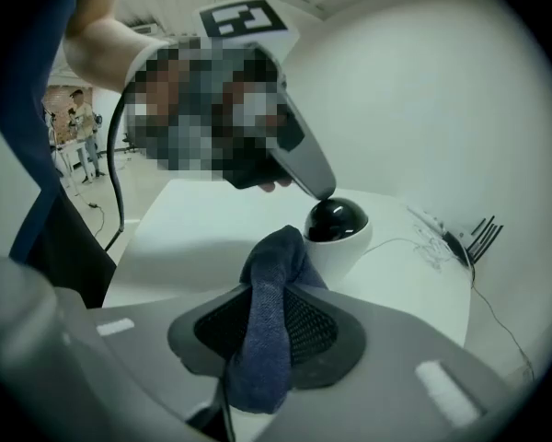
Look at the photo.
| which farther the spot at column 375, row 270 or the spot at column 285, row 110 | The spot at column 375, row 270. |
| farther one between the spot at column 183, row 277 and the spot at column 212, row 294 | The spot at column 183, row 277. |
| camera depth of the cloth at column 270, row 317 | 4 inches. |
